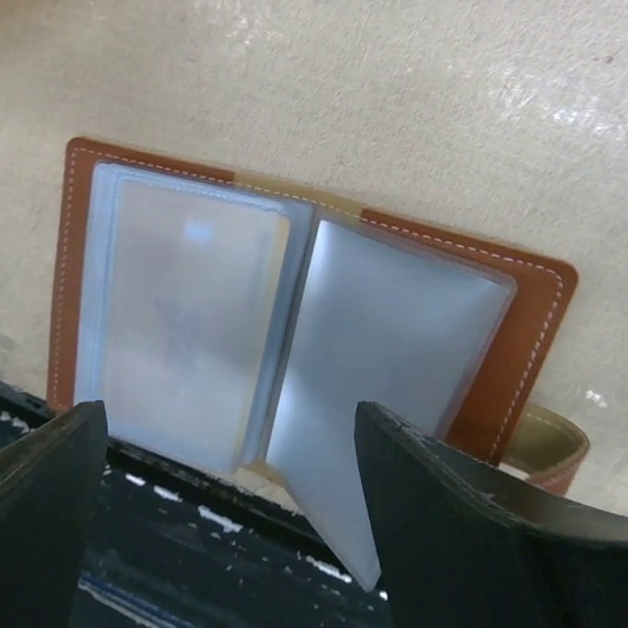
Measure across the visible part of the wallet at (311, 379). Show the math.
Physical size: about 17.8 cm
Opposite edges: (53, 305), (581, 457)
Size in pixels = sqrt((581 - 53)^2 + (457 - 305)^2) = 549 px
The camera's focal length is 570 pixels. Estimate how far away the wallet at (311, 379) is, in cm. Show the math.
Distance from the camera = focal length * physical size / size in pixels = 570 * 17.8 / 549 = 18.5 cm
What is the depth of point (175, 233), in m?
0.178
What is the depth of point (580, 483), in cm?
18.1
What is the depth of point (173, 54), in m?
0.172
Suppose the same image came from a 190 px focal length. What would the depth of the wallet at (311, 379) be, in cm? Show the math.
Distance from the camera = focal length * physical size / size in pixels = 190 * 17.8 / 549 = 6.2 cm
